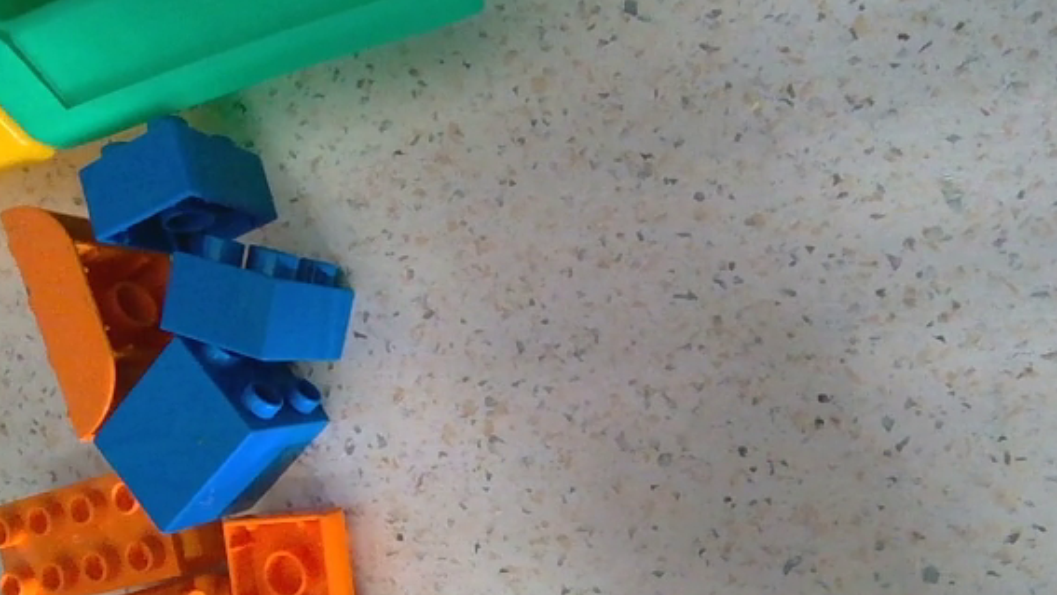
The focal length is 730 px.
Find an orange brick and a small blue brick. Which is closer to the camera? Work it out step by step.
Orange brick: pixel (75, 541), depth: about 20.0 cm
Small blue brick: pixel (163, 187), depth: about 17.1 cm
Depths: 17.1 < 20.0
Closer to the camera: small blue brick
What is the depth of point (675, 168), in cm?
16.8
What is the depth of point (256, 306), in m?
0.17
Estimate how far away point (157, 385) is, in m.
0.17
